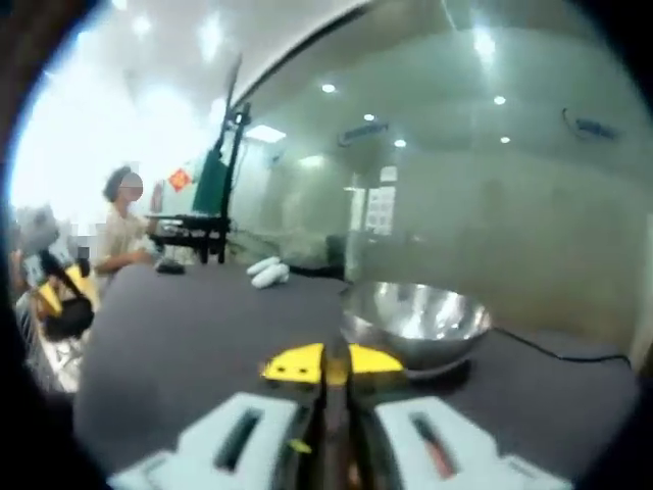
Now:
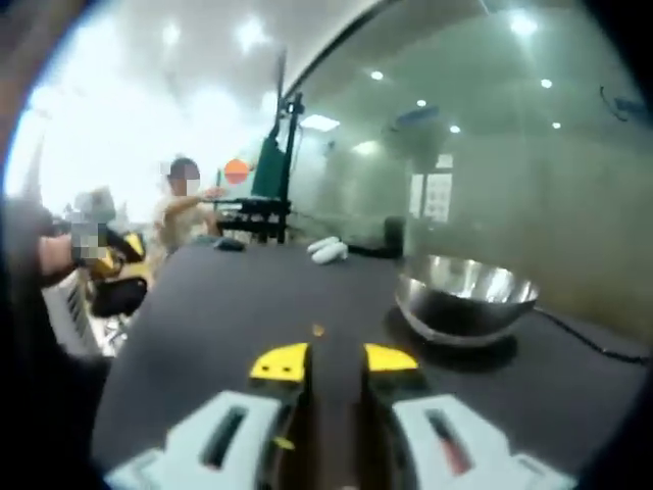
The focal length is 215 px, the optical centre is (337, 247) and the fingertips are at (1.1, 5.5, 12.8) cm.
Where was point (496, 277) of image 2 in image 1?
[446, 301]
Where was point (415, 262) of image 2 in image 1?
[360, 289]
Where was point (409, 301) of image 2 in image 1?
[356, 336]
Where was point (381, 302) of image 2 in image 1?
[326, 328]
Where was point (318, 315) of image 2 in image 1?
[266, 341]
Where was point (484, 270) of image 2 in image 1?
[433, 294]
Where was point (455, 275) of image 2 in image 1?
[403, 301]
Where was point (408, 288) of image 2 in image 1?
[354, 324]
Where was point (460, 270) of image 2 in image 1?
[408, 294]
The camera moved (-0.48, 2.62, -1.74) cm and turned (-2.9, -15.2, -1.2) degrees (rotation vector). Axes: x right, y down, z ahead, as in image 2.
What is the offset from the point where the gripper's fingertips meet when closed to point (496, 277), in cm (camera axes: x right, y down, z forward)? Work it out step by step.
Match in image 1: (446, 301)
Lens distortion: too large to triangulate
Depth by eye: about 25.7 cm
Right of the camera: about 24.0 cm
Down from the camera: about 4.5 cm
From the fingertips = (right, down, depth) - fingertips = (24.0, 4.5, 25.7) - (1.1, 5.5, 12.8) = (22.9, -1.0, 12.9) cm
Would the fingertips close on that exact spot? no
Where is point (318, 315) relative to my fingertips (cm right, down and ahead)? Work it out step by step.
Match in image 1: (266, 341)
Lens distortion: too large to triangulate
Depth by eye: about 29.5 cm
Right of the camera: about -2.6 cm
Down from the camera: about 9.7 cm
From the fingertips = (right, down, depth) - fingertips = (-2.6, 9.7, 29.5) - (1.1, 5.5, 12.8) = (-3.7, 4.2, 16.7) cm
Would the fingertips close on that exact spot? no
